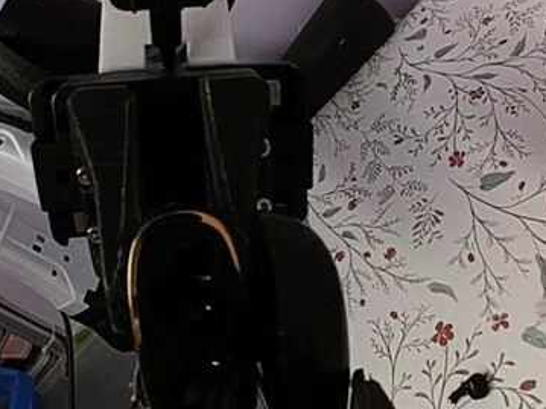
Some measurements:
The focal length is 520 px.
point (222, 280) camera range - 9.5 cm
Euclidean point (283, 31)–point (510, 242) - 42.3 cm
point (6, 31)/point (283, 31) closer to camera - point (6, 31)
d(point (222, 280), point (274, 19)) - 60.9 cm
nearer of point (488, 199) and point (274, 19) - point (488, 199)
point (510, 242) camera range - 37.0 cm
